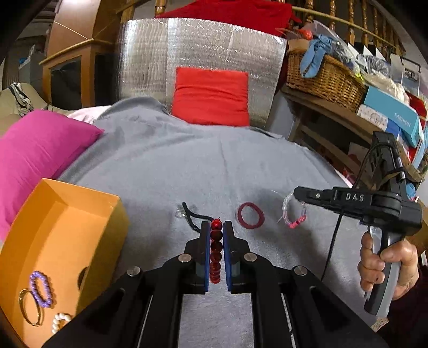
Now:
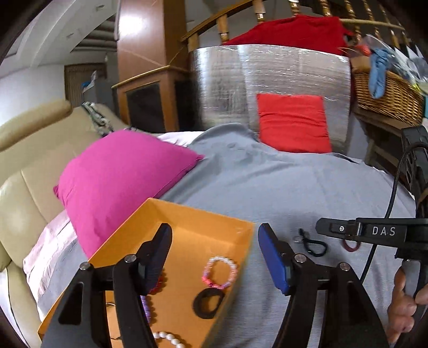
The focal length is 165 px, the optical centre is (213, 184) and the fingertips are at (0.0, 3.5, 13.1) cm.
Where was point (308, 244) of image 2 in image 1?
[192, 219]
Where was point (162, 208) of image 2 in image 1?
[55, 188]
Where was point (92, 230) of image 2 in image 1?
[3, 219]
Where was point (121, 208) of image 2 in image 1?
[24, 193]
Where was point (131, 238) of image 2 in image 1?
[31, 222]
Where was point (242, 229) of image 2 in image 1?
[112, 204]
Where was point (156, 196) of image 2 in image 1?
[53, 176]
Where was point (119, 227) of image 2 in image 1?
[18, 213]
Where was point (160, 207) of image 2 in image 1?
[53, 187]
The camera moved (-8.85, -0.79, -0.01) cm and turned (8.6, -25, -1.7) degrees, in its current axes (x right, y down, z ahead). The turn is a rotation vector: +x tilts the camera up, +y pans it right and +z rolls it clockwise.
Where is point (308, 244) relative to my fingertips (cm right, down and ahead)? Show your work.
In image 1: (192, 219)
Lens distortion: too large to triangulate
Depth by eye ≈ 23.9 cm
Right of the camera ≈ 16.4 cm
Down from the camera ≈ 10.5 cm
Offset = (right, down, depth) - fingertips = (16.4, 10.5, 23.9) - (0.0, 3.5, 13.1) = (16.4, 7.0, 10.8) cm
Would the fingertips close on that exact spot? no
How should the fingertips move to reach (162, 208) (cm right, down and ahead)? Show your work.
In image 1: (55, 188)
Lens distortion: too large to triangulate
Depth by eye ≈ 29.3 cm
Right of the camera ≈ -9.5 cm
Down from the camera ≈ 4.5 cm
Offset = (right, down, depth) - fingertips = (-9.5, 4.5, 29.3) - (0.0, 3.5, 13.1) = (-9.5, 1.0, 16.2) cm
Would the fingertips close on that exact spot? no
